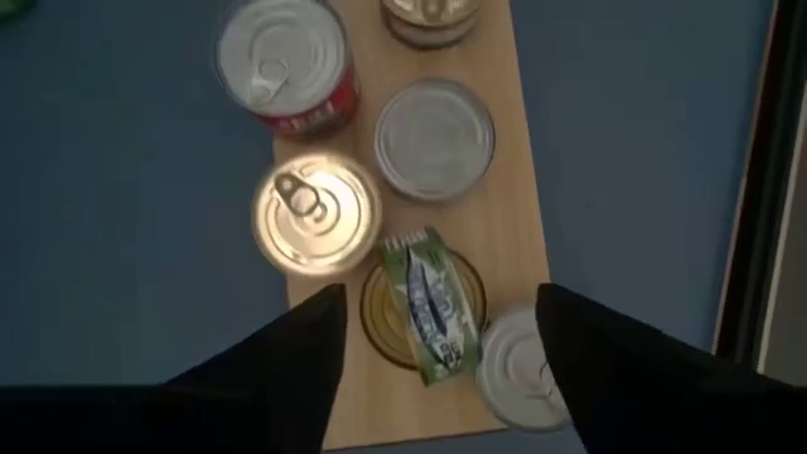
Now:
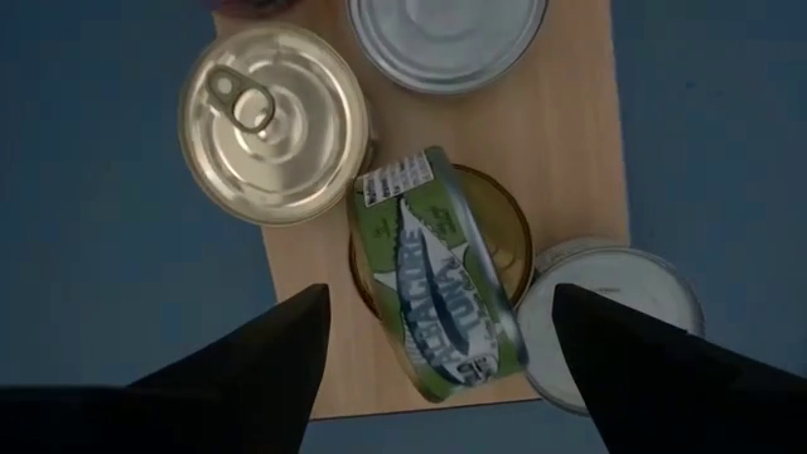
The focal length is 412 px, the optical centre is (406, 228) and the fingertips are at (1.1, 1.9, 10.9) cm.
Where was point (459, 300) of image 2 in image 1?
[442, 301]
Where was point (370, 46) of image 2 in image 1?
[385, 168]
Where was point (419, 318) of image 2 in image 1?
[419, 311]
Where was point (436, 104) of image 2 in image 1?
[424, 207]
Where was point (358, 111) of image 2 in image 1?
[377, 204]
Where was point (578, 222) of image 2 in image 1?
[517, 287]
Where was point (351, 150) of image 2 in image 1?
[371, 227]
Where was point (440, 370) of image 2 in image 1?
[430, 347]
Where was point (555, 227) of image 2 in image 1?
[501, 289]
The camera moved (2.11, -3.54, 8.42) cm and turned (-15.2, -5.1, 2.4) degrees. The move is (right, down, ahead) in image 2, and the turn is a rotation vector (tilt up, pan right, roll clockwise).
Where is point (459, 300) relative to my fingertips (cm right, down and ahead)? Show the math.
Same point in image 1: (442, 301)
Lens distortion: small
Corrected for the turn = (442, 301) rotated by (15.2, 5.1, -2.4) degrees = (480, 189)
Disparity in y = 189 - 300 = -111 px
Pixels from centre = 189 - 228 = -39 px
Depth = (focal length × move down - pixels from centre × move ahead) / disparity = (412 × (-3.54) - (-39) × 8.42) / (-111) = (-1458.48 - (-328.38)) / (-111) = -1130.1 / (-111) = 10.2 cm
Right of the camera = (x - centre x) × depth / focal length = (459 - 406) × 10.2 / 412 = 1.3 cm
Down from the camera = (y - centre y) × depth / focal length = (300 - 228) × 10.2 / 412 = 1.8 cm
Offset = (right, down, depth) - fingertips = (1.3, 1.8, 10.2) - (1.1, 1.9, 10.9) = (0.2, -0.1, -0.7) cm
Is that point where the fingertips would close? yes
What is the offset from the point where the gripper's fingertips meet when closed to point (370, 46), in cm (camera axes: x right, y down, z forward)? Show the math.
Same point in image 1: (385, 168)
Lens distortion: small
Corrected for the turn = (385, 168) rotated by (15.2, 5.1, -2.4) degrees = (417, 49)
Disparity in x = 417 - 370 = 47 px
Pixels from centre = 417 - 406 = 11 px
Depth = (focal length × move right - pixels from centre × move ahead) / disparity = (412 × 2.11 - 11 × 8.42) / 47 = (869.32 - 92.62) / 47 = 776.7 / 47 = 16.5 cm
Right of the camera = (x - centre x) × depth / focal length = (370 - 406) × 16.5 / 412 = -1.4 cm
Down from the camera = (y - centre y) × depth / focal length = (46 - 228) × 16.5 / 412 = -7.3 cm
Offset = (right, down, depth) - fingertips = (-1.4, -7.3, 16.5) - (1.1, 1.9, 10.9) = (-2.5, -9.2, 5.6) cm
Is that point where the fingertips would close? no
